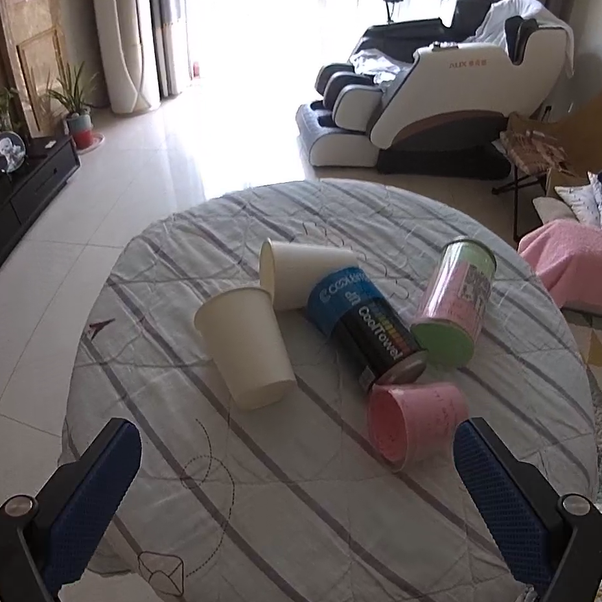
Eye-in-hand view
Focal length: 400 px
If the picture were rotated 90 degrees to the left, would the white paper cup at column 236, row 324 sit below or above the small pink cup at column 413, row 421? Answer: below
To shift a digital zoom from framing the white paper cup at column 236, row 324 to framing the small pink cup at column 413, row 421, which horizontal direction must the view pan in the image, right or left? Answer: right
If the left and right halves of the photo were swapped, would the pink towel at column 586, row 266 end up in the right half? Answer: no
